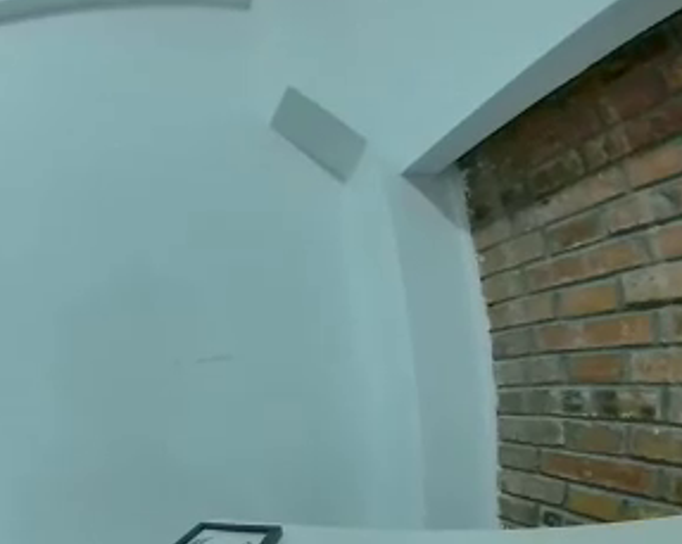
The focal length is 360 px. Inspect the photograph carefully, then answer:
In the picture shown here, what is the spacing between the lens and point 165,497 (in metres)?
0.541

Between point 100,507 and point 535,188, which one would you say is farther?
point 535,188

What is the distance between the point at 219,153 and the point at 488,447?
90.4 cm

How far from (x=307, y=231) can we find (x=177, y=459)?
0.590m

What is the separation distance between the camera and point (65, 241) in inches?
24.53

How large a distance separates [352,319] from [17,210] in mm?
790

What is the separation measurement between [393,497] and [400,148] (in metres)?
0.772

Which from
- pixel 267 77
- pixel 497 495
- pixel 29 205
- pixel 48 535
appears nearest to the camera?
pixel 48 535

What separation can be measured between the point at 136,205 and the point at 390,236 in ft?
1.778

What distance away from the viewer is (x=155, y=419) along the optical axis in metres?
0.587

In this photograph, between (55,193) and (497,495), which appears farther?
(497,495)

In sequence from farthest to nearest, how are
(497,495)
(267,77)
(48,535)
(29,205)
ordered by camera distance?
(267,77), (497,495), (29,205), (48,535)

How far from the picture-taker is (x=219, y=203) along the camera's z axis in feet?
2.630

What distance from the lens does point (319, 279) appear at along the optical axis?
2.788 ft

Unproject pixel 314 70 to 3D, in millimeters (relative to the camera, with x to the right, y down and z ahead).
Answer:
(-40, -479, 871)

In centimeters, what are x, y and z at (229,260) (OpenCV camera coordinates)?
(-23.4, -3.3, 76.7)

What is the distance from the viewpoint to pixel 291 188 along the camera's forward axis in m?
0.896

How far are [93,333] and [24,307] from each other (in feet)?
0.521

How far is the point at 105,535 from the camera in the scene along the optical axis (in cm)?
45.8

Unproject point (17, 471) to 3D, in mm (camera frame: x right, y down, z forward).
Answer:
(-607, 343, 423)

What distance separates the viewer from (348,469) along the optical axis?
0.738 metres

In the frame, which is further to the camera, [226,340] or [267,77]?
[267,77]

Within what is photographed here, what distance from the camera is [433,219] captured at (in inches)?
33.68
